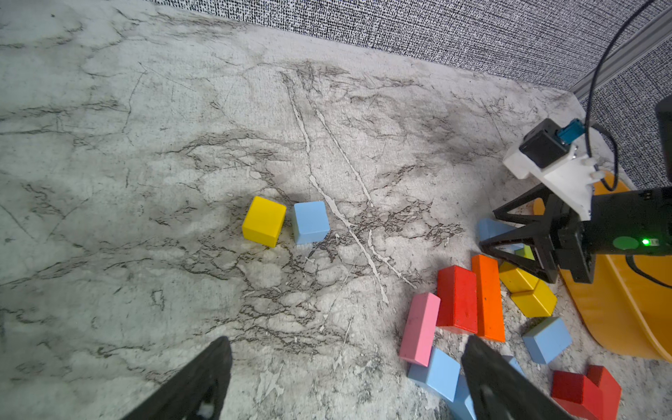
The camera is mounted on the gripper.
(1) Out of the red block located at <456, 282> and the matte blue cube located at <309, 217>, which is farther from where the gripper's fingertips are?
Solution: The red block.
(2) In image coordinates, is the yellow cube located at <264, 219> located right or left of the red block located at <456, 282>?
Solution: Left.
